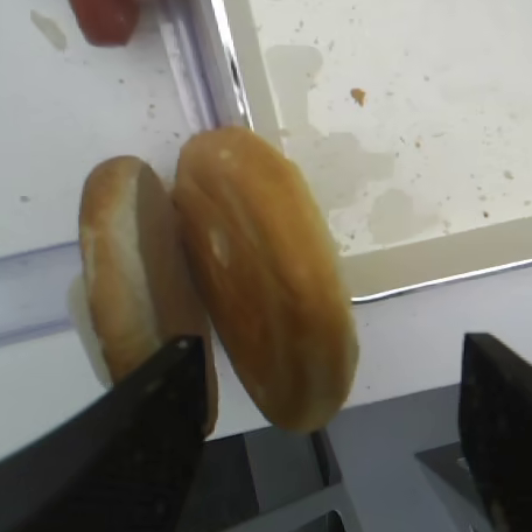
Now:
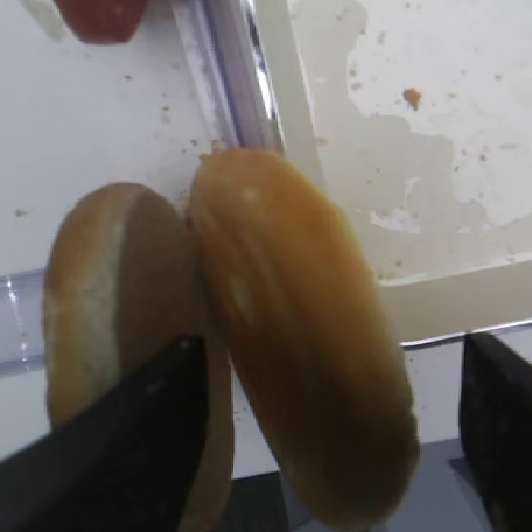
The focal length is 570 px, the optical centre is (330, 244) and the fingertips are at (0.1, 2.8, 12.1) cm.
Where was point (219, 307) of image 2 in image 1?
[200, 263]
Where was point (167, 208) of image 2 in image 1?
[159, 183]
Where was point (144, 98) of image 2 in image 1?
[133, 98]
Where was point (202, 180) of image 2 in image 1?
[186, 152]
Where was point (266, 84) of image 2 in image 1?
[238, 79]
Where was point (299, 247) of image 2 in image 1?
[267, 186]
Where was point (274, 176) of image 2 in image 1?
[245, 140]
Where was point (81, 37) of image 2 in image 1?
[88, 39]
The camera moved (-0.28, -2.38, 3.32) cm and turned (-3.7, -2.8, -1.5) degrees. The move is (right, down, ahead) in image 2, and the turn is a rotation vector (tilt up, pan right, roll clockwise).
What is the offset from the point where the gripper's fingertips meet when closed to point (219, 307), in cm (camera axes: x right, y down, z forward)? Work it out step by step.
In image 1: (200, 263)
Lens distortion: small
Without the rotation = (200, 263) rotated by (3.7, 2.8, 1.5) degrees = (229, 223)
Disparity in y = 223 − 307 = -84 px
Pixels from centre = 223 − 244 = -21 px
Depth = (focal length × move down − pixels from centre × move ahead) ÷ disparity = (570 × (-2.38) − (-21) × 3.32) ÷ (-84) = (-1356.6 − (-69.72)) ÷ (-84) = -1286.88 ÷ (-84) = 15.3 cm
Right of the camera = (x − centre x) × depth ÷ focal length = (219 − 330) × 15.3 ÷ 570 = -3.0 cm
Down from the camera = (y − centre y) × depth ÷ focal length = (307 − 244) × 15.3 ÷ 570 = 1.7 cm
Offset = (right, down, depth) − fingertips = (-3.0, 1.7, 15.3) − (0.1, 2.8, 12.1) = (-3.1, -1.1, 3.2) cm
Between the fingers? no
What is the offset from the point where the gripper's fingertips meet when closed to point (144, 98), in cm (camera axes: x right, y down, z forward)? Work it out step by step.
In image 1: (133, 98)
Lens distortion: small
Without the rotation = (133, 98) rotated by (3.7, 2.8, 1.5) degrees = (165, 56)
Disparity in y = 56 − 98 = -42 px
Pixels from centre = 56 − 244 = -188 px
Depth = (focal length × move down − pixels from centre × move ahead) ÷ disparity = (570 × (-2.38) − (-188) × 3.32) ÷ (-42) = (-1356.6 − (-624.16)) ÷ (-42) = -732.44 ÷ (-42) = 17.4 cm
Right of the camera = (x − centre x) × depth ÷ focal length = (144 − 330) × 17.4 ÷ 570 = -5.7 cm
Down from the camera = (y − centre y) × depth ÷ focal length = (98 − 244) × 17.4 ÷ 570 = -4.5 cm
Offset = (right, down, depth) − fingertips = (-5.7, -4.5, 17.4) − (0.1, 2.8, 12.1) = (-5.8, -7.3, 5.3) cm
Between the fingers? no
